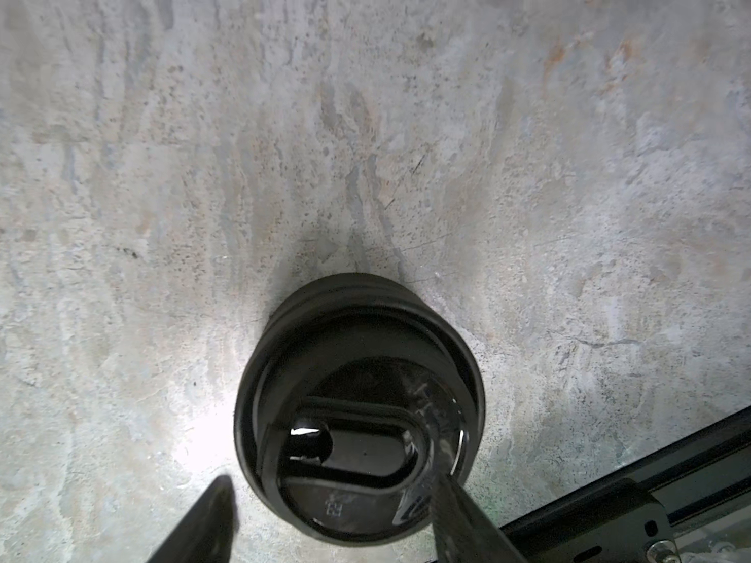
Q: Estimate the left/right move needed to align the gripper with the black sip lid at pixel <360, 412>.
A: Right by 1.0 cm.
Q: How far past the fingertips, in the pointing direction, is the black sip lid at pixel <360, 412>?
A: 1.6 cm.
Q: Up or down in the image to point at the black sip lid at pixel <360, 412>?
A: Up.
